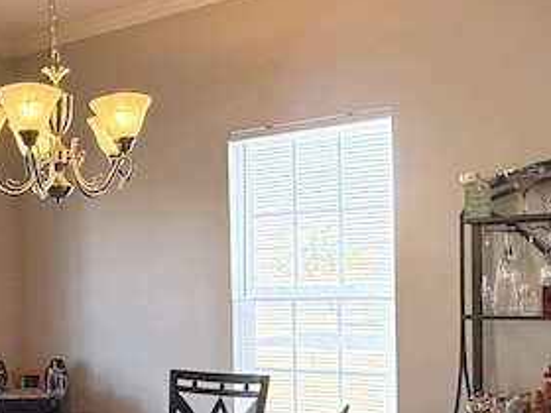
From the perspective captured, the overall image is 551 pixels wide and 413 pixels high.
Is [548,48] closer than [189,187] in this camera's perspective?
Yes

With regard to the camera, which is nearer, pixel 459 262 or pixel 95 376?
pixel 459 262

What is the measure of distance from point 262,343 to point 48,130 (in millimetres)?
1804

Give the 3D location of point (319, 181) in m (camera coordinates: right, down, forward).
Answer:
(0.19, -0.11, 3.64)

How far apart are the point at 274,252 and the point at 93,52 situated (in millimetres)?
1582

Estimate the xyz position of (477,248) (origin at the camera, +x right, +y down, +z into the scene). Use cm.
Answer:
(76, 18, 306)

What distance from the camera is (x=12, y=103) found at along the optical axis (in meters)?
2.16

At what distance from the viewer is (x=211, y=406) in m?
3.73

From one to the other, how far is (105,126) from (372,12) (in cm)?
165

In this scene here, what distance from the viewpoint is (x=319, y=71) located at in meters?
3.63

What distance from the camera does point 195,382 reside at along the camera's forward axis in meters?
3.31

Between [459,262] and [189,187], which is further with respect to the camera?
[189,187]

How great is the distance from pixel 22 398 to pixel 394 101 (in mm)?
2375

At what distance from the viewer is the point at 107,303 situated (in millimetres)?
4094

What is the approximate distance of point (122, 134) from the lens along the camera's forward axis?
2320mm

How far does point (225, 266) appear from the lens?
376 centimetres

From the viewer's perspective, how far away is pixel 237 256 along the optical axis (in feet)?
12.4

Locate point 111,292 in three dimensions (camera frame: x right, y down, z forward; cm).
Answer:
(-92, 47, 409)

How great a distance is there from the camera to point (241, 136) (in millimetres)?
3776

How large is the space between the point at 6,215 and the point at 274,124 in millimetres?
1802

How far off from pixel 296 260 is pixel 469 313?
0.85m
